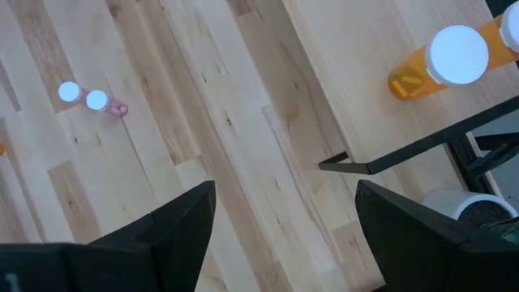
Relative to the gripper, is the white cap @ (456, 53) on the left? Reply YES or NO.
NO
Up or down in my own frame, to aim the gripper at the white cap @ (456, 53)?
up
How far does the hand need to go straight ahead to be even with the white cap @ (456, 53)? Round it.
11 cm
